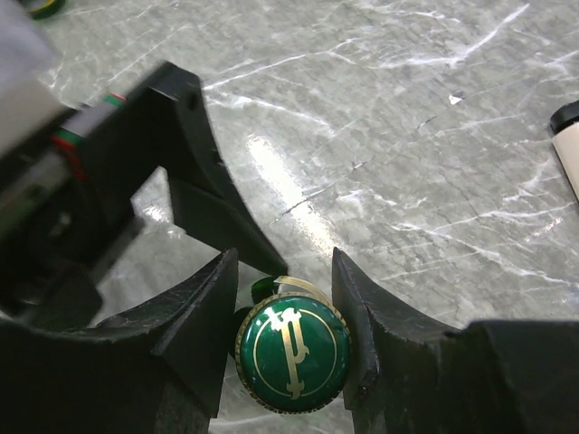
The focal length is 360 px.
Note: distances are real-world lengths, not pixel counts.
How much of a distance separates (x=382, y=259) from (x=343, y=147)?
9.9 centimetres

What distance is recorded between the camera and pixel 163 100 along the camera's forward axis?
14.5 cm

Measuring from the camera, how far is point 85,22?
0.370 m

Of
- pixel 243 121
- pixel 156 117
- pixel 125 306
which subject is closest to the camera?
pixel 156 117

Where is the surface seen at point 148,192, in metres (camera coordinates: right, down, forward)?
(-0.126, -0.020, 0.304)

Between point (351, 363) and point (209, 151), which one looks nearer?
point (351, 363)

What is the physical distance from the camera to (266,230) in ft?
0.935

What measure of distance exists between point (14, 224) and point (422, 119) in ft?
0.940

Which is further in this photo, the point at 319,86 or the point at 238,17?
the point at 238,17

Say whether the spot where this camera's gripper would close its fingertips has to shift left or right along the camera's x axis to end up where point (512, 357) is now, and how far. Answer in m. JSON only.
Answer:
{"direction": "right", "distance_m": 0.025}

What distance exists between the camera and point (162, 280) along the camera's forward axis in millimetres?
280

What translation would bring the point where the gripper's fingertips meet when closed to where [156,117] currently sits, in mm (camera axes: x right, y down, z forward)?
(-55, -61, 4)

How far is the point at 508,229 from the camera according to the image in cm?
26.8

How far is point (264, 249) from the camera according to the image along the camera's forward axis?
0.650 ft

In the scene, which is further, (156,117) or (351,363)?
(156,117)

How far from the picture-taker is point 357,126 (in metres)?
0.305

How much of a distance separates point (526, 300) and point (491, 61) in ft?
0.682

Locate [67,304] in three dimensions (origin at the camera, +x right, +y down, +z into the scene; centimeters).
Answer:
(-9.7, 3.8, 14.9)

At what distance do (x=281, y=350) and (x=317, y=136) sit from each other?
236 mm

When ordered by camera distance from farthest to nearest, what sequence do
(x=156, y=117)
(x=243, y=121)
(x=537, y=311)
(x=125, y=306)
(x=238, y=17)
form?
(x=238, y=17), (x=243, y=121), (x=125, y=306), (x=537, y=311), (x=156, y=117)

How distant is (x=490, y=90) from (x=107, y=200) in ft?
1.017

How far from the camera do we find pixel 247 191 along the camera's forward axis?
296 millimetres

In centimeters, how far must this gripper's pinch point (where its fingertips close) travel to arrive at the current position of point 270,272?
6.8

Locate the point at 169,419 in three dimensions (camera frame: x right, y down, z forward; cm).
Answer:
(-2.7, 4.4, 7.6)

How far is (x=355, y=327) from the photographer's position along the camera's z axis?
0.086 meters

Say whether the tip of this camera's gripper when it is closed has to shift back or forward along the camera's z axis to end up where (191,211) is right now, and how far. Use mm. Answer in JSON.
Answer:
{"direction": "forward", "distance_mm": 50}

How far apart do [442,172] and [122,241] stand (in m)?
0.238
